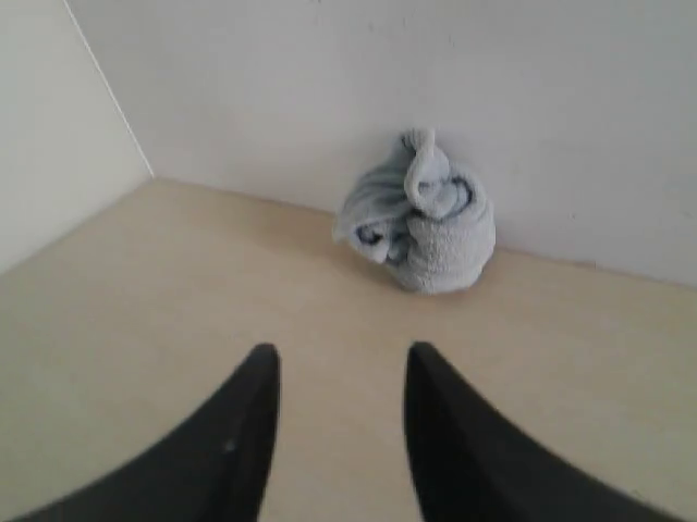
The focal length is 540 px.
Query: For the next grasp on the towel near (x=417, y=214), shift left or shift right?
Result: right
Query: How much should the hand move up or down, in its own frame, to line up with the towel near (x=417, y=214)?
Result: down: 98 millimetres
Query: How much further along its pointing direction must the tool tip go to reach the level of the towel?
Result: 427 millimetres
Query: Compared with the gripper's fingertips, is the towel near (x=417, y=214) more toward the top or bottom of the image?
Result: top
